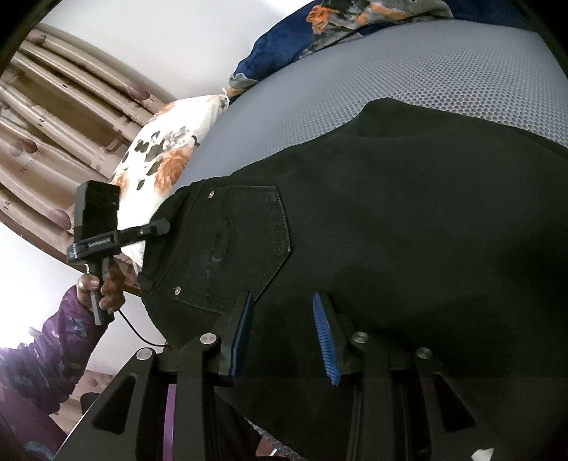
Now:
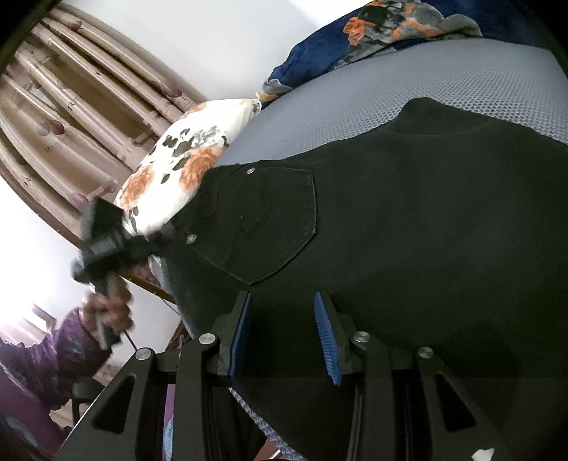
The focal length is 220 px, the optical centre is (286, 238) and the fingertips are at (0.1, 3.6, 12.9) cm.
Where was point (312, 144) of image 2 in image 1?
[276, 146]
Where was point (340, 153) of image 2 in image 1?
[302, 161]
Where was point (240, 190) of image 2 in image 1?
[206, 214]
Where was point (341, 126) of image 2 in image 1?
[304, 124]
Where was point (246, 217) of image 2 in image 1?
[216, 243]
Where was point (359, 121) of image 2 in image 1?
[322, 118]
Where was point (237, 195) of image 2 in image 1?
[203, 220]
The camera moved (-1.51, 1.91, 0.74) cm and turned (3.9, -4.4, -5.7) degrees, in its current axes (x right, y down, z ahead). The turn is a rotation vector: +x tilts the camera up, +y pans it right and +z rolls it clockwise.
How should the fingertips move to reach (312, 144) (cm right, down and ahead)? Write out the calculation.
Same point in image 1: (276, 146)
Lens distortion: small
With the camera's turn undone = (276, 146) rotated by (-3.9, 4.4, 5.7) degrees = (301, 163)
Disparity in y = 163 − 144 = 19 px
Pixels from centre = 163 − 238 = -75 px
Depth = (focal length × move down − pixels from centre × move ahead) / disparity = (220 × 1.91 − (-75) × 0.74) / 19 = (420.2 − (-55.5)) / 19 = 475.7 / 19 = 25.0 cm
Right of the camera ≈ 3.2 cm
Down from the camera ≈ -11.4 cm
Offset = (right, down, depth) − fingertips = (3.2, -11.4, 25.0) − (0.1, 3.6, 12.9) = (3.1, -15.0, 12.1) cm
Between the fingers? no
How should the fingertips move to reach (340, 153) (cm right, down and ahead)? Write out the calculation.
Same point in image 1: (302, 161)
Lens distortion: too large to triangulate
Depth by eye ≈ 16.2 cm
Right of the camera ≈ 4.3 cm
Down from the camera ≈ -6.8 cm
Offset = (right, down, depth) − fingertips = (4.3, -6.8, 16.2) − (0.1, 3.6, 12.9) = (4.2, -10.4, 3.3) cm
Between the fingers? no
